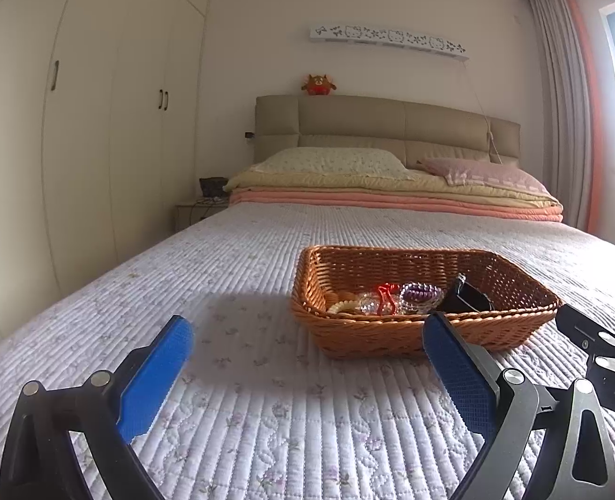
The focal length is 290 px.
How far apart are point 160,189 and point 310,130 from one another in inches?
38.76

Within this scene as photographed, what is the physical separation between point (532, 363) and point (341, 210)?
34.98 inches

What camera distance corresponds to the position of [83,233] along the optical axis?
3.139 ft

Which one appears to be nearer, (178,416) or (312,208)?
(178,416)

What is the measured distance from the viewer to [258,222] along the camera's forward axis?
0.804m

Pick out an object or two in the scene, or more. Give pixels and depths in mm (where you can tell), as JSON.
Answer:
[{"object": "purple bead bracelet", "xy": [421, 293]}, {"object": "black watch", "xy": [466, 300]}, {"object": "brown wicker basket", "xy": [403, 339], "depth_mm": 226}, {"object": "red cord bracelet", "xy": [386, 295]}]

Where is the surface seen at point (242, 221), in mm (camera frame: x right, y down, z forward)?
(-188, -82, 815)

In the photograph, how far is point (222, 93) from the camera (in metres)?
1.795

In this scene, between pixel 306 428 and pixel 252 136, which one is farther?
pixel 252 136

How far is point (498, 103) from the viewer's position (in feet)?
5.275

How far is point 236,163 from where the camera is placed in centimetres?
193.5

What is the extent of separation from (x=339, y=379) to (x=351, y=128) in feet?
5.455

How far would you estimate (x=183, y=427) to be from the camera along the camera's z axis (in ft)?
0.538

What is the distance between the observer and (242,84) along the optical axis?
176.5cm

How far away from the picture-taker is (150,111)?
1316 millimetres

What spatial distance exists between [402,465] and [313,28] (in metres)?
2.169

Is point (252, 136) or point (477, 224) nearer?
point (477, 224)

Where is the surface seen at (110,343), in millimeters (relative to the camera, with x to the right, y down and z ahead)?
(-205, 100, 238)
